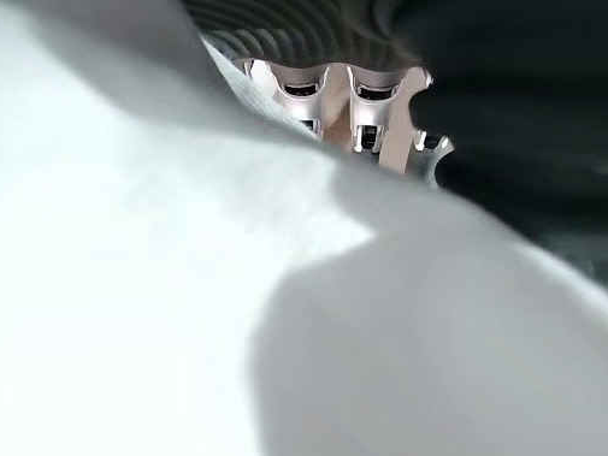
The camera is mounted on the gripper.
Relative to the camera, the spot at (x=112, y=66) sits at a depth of 6.7cm.
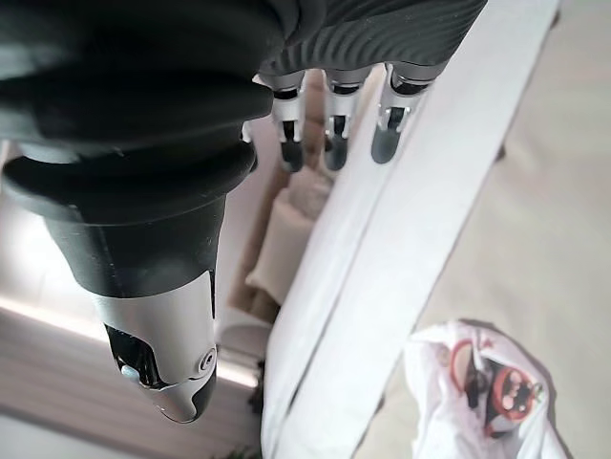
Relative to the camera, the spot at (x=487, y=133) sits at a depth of 53.4cm.
